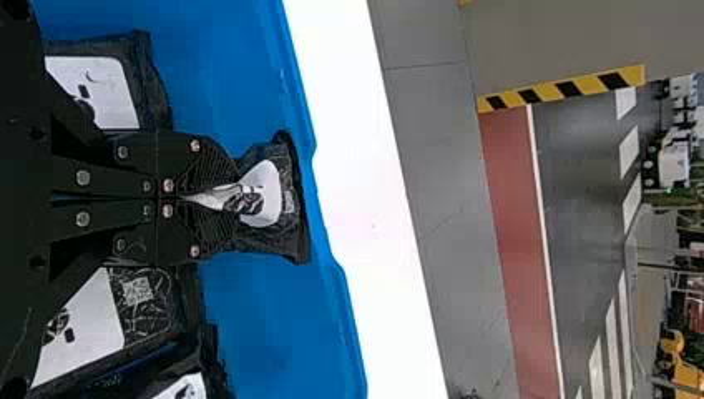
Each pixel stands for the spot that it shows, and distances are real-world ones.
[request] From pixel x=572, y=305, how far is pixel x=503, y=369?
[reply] 1.67 metres.
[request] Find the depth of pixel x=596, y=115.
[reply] 4.51 metres.
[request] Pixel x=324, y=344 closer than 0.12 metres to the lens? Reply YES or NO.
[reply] NO.
